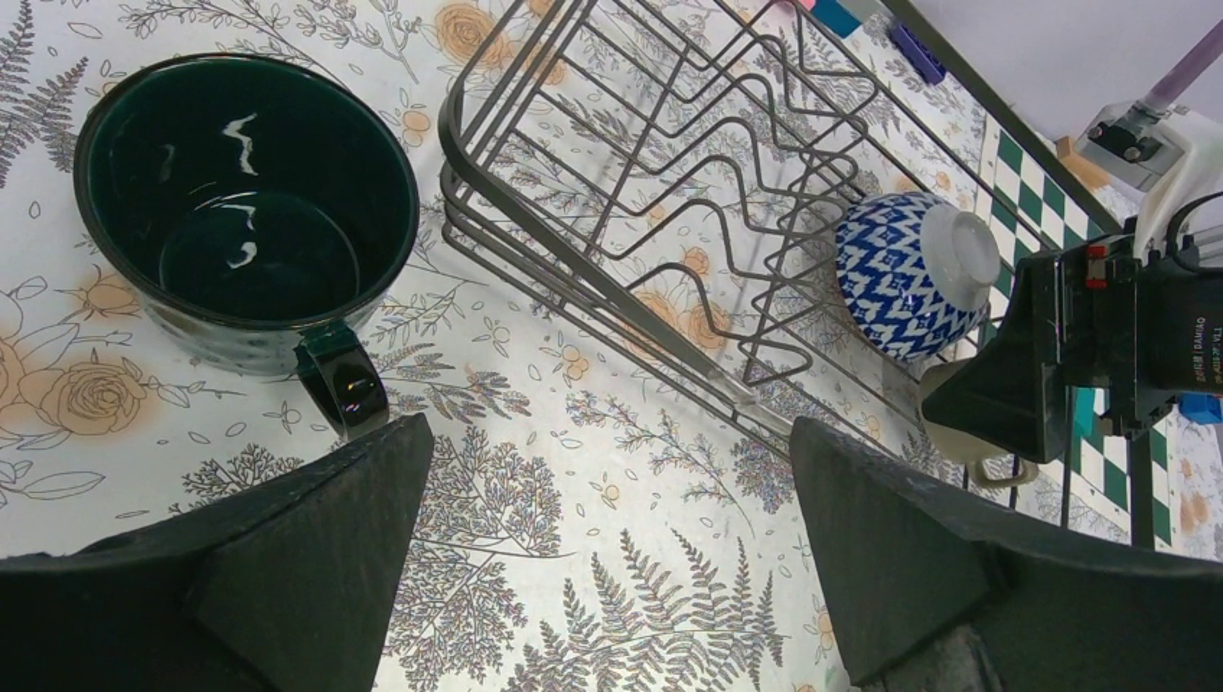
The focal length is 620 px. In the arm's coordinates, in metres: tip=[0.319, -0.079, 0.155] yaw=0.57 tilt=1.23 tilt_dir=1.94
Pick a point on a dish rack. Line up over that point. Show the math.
Dish rack: at (664, 150)
Spot straight below the gripper: (448, 482)
Gap right in the image ≈ 0.113 m
Gap up in the image ≈ 0.204 m
Image right, in the arm's axes = (cos(yaw), sin(yaw)) = (cos(0.57), sin(0.57)) = (0.842, 0.540)
Image up, in the arm's axes = (-sin(yaw), cos(yaw)) = (-0.540, 0.842)
Move = gap right * image right + gap up * image up = 0.113 * (0.842, 0.540) + 0.204 * (-0.540, 0.842) = (-0.015, 0.233) m
Goal = tip + move = (0.319, -0.079) + (-0.015, 0.233) = (0.304, 0.154) m
Length of the move = sqrt((-0.015)^2 + 0.233^2) = 0.233 m
Lined up before the move (within 0.02 m)? 0.233 >= 0.02, so no
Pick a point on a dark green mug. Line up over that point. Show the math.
Dark green mug: at (248, 201)
Spot straight below the gripper: (448, 482)
Gap right in the image ≈ -0.094 m
Gap up in the image ≈ 0.105 m
Image right, in the arm's axes = (cos(yaw), sin(yaw)) = (cos(0.57), sin(0.57)) = (0.842, 0.540)
Image up, in the arm's axes = (-sin(yaw), cos(yaw)) = (-0.540, 0.842)
Move = gap right * image right + gap up * image up = -0.094 * (0.842, 0.540) + 0.105 * (-0.540, 0.842) = (-0.136, 0.038) m
Goal = tip + move = (0.319, -0.079) + (-0.136, 0.038) = (0.183, -0.041) m
Length of the move = sqrt((-0.136)^2 + 0.038^2) = 0.141 m
Lined up before the move (within 0.02 m)? 0.141 >= 0.02, so no
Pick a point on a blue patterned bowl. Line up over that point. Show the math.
Blue patterned bowl: at (919, 265)
Spot straight below the gripper: (448, 482)
Gap right in the image ≈ 0.248 m
Gap up in the image ≈ 0.131 m
Image right, in the arm's axes = (cos(yaw), sin(yaw)) = (cos(0.57), sin(0.57)) = (0.842, 0.540)
Image up, in the arm's axes = (-sin(yaw), cos(yaw)) = (-0.540, 0.842)
Move = gap right * image right + gap up * image up = 0.248 * (0.842, 0.540) + 0.131 * (-0.540, 0.842) = (0.138, 0.244) m
Goal = tip + move = (0.319, -0.079) + (0.138, 0.244) = (0.457, 0.165) m
Length of the move = sqrt(0.138^2 + 0.244^2) = 0.280 m
Lined up before the move (within 0.02 m)? 0.280 >= 0.02, so no
